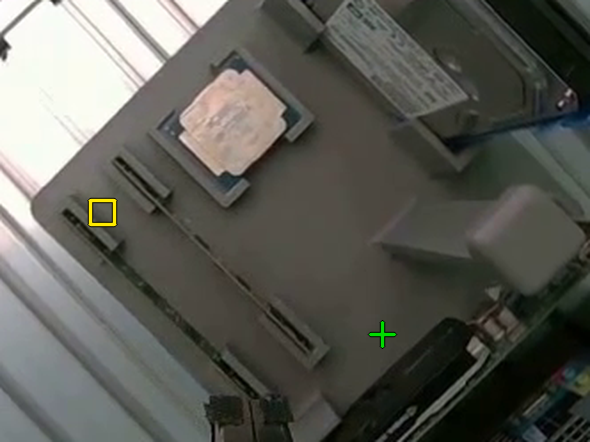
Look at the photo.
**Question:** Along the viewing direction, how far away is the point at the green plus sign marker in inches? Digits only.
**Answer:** 14.7

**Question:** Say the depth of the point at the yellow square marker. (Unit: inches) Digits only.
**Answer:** 13.9

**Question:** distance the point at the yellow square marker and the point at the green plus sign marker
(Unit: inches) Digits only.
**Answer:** 6.3

